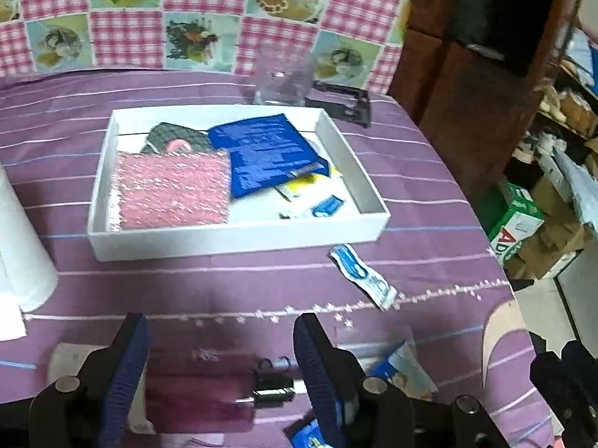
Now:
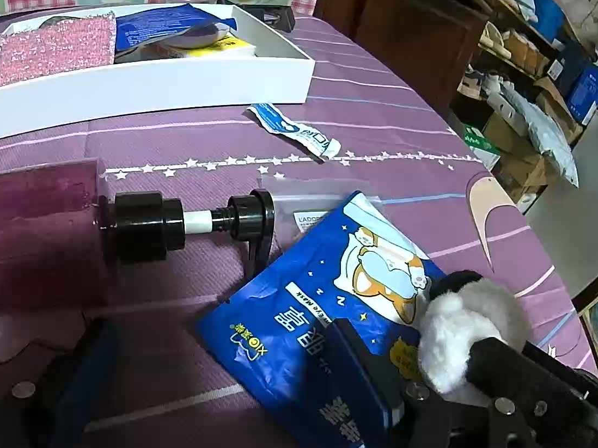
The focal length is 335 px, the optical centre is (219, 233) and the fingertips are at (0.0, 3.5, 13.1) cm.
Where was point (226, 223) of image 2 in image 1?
[315, 389]
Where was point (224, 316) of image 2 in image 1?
[306, 433]
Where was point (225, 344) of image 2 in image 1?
[305, 447]
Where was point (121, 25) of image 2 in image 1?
[231, 155]
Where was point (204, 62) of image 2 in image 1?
[306, 224]
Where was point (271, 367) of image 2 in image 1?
out of view
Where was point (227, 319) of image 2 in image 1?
[308, 434]
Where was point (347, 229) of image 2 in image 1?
[388, 375]
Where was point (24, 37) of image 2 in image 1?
[143, 161]
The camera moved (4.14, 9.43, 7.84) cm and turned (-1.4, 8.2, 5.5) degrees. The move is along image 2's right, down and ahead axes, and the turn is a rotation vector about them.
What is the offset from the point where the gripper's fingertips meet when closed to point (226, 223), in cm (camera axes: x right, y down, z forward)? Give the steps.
Match in image 1: (315, 389)
Lens distortion: too large to triangulate
Estimated depth ≈ 12.8 cm
Right of the camera = (x - centre x) · depth / focal length = (226 - 219) · 12.8 / 335 = 0.3 cm
Down from the camera = (y - centre y) · depth / focal length = (223 - 233) · 12.8 / 335 = -0.4 cm
Offset = (right, down, depth) - fingertips = (0.3, -0.4, 12.8) - (0.0, 3.5, 13.1) = (0.3, -3.9, -0.3) cm
Would closing now pinch that exact spot? no
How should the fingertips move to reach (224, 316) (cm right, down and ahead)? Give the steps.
Match in image 1: (306, 433)
Lens distortion: too large to triangulate
Estimated depth ≈ 12.4 cm
Right of the camera = (x - centre x) · depth / focal length = (224 - 219) · 12.4 / 335 = 0.2 cm
Down from the camera = (y - centre y) · depth / focal length = (316 - 233) · 12.4 / 335 = 3.1 cm
Offset = (right, down, depth) - fingertips = (0.2, 3.1, 12.4) - (0.0, 3.5, 13.1) = (0.2, -0.4, -0.7) cm
Would closing now pinch that exact spot? yes
